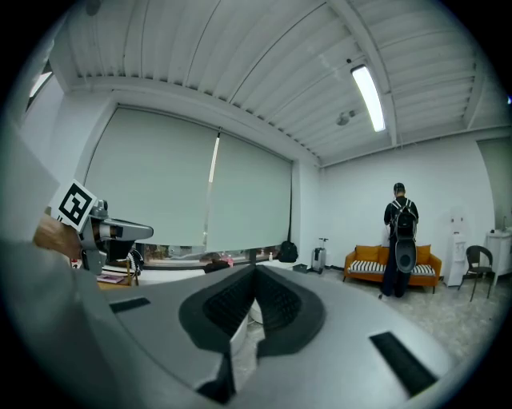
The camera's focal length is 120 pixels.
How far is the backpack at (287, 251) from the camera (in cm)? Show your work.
Real span: about 41.8 cm
Endpoints: (287, 240), (287, 262)
Span in pixels = 262 - 240 = 22 px
Depth = focal length * real span / span in pixels = 120 * 41.8 / 22 = 228.0 cm
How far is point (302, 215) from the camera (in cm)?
241.2
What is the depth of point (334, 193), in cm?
277.5
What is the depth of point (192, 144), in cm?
148.7
